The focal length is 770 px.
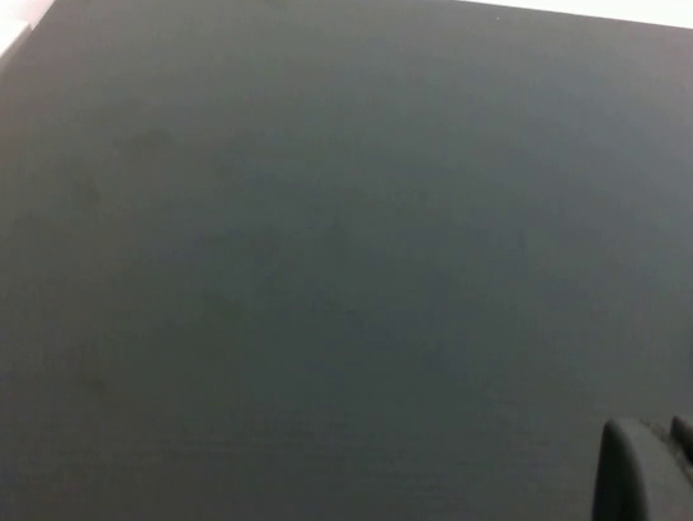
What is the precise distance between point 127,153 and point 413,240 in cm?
14.5

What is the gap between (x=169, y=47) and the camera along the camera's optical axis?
473mm

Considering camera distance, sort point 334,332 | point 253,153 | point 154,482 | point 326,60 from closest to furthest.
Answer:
point 154,482, point 334,332, point 253,153, point 326,60

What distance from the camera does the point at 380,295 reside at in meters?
0.310

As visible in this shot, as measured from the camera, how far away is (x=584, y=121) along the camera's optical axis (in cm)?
45.4

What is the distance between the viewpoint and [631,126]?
454 millimetres

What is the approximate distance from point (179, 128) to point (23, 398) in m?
0.183

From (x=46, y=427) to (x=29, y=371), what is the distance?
0.086ft

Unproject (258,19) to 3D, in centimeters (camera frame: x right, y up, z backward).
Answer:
(-5.9, 16.1, -52.6)

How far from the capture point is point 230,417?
0.257 meters

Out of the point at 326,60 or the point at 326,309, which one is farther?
the point at 326,60

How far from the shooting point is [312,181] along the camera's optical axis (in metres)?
0.372

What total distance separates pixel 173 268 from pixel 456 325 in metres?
0.115

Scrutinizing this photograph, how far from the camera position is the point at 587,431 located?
264 millimetres

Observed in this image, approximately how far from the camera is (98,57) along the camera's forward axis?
1.487 ft

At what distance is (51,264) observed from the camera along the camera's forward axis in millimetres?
307

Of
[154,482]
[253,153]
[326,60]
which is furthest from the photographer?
[326,60]

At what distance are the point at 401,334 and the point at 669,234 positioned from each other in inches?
6.11

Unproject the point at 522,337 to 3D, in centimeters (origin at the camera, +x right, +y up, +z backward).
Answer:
(6.8, -3.0, -29.9)

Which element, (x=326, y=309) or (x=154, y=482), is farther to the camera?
(x=326, y=309)

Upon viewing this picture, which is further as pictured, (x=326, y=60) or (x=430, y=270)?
(x=326, y=60)

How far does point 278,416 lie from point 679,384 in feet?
0.492

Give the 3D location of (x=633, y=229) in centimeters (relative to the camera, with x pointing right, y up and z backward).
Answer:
(13.6, 1.5, -36.5)
